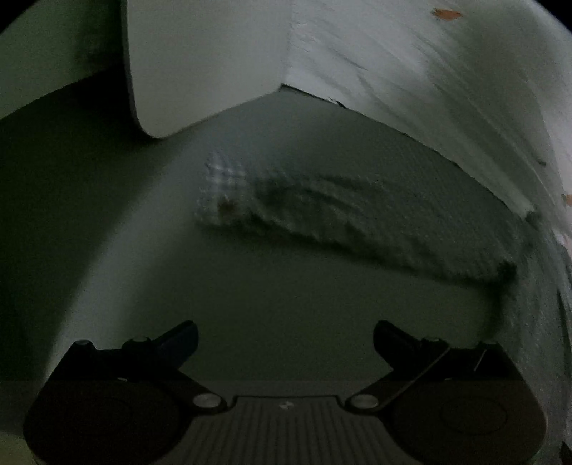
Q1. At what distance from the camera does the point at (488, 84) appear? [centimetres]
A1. The point at (488, 84) sits about 31.0 centimetres away.

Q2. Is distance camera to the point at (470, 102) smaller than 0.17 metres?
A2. No.

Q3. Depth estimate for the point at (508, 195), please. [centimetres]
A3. 45.8 centimetres.

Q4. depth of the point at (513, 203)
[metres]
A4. Close to 0.461 metres.

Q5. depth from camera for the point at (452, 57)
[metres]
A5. Close to 0.315 metres.

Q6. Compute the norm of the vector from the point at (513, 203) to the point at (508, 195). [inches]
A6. Around 1.1 inches.

